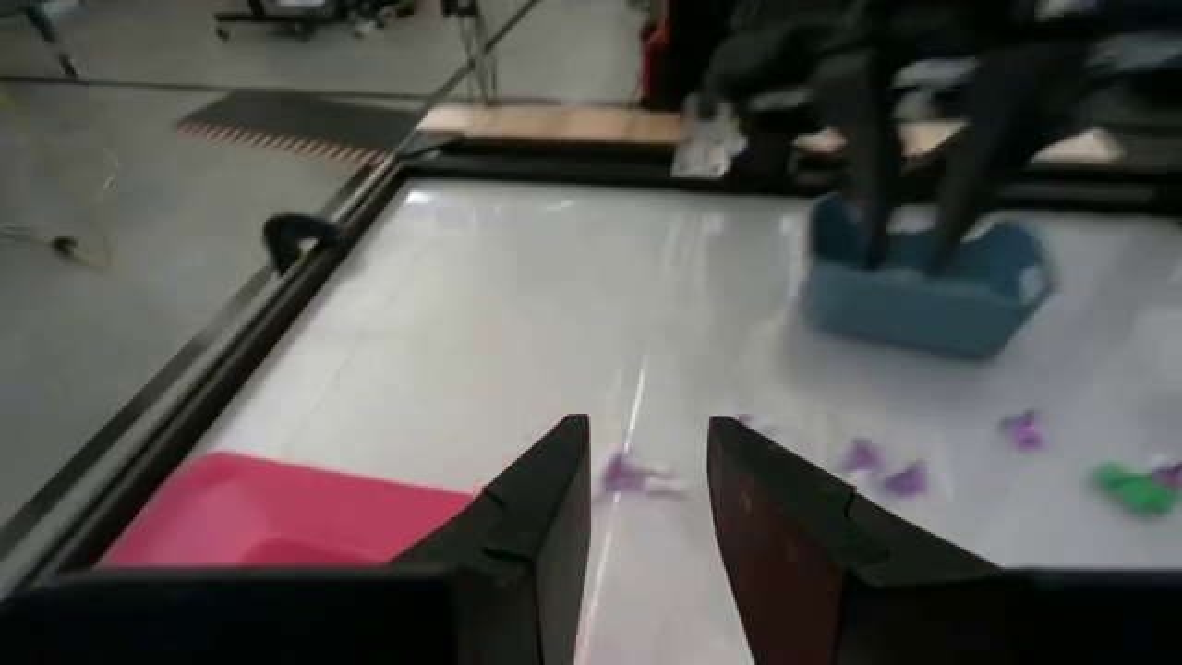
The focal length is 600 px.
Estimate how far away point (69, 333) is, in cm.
182.2
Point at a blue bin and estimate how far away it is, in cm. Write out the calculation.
Position in the image: (950, 314)
Edges: (810, 261), (1045, 299)
Apparent size = sqrt((1045 - 810)^2 + (299 - 261)^2) = 238 px
Real size ≈ 14.3 cm
Depth = focal length * real size / apparent size = 600 * 14.3 / 238 = 36.1 cm
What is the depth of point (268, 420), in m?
0.398
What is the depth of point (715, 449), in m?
0.097
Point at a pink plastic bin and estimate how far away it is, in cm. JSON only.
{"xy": [244, 510], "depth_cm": 31.7}
